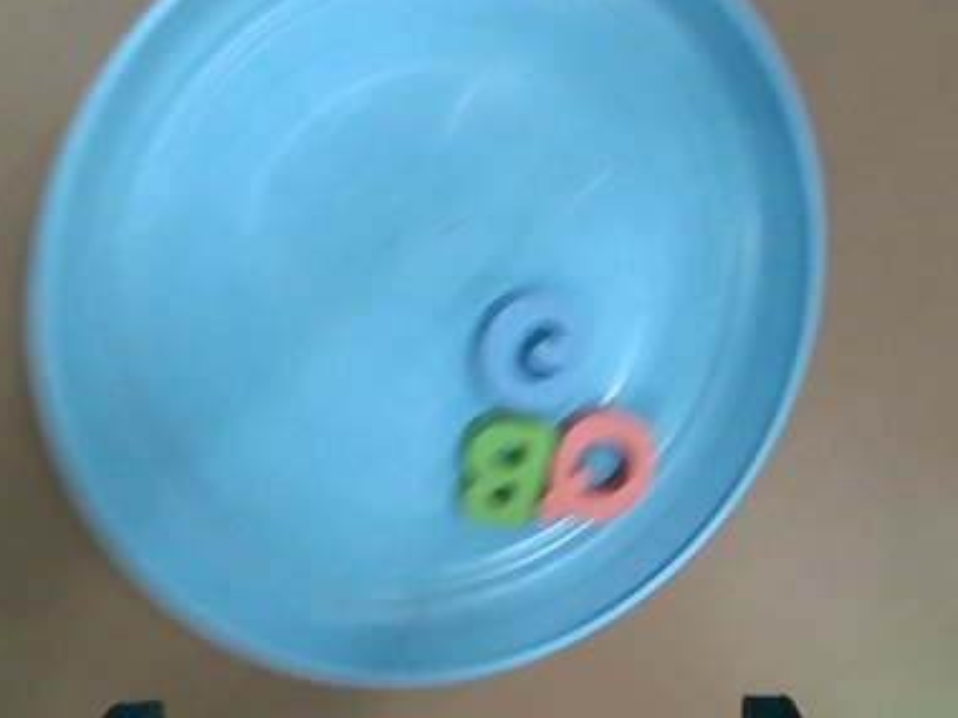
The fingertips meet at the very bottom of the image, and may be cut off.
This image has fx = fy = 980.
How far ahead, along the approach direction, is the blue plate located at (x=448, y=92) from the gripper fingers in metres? 0.089 m
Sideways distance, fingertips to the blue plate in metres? 0.005 m to the left
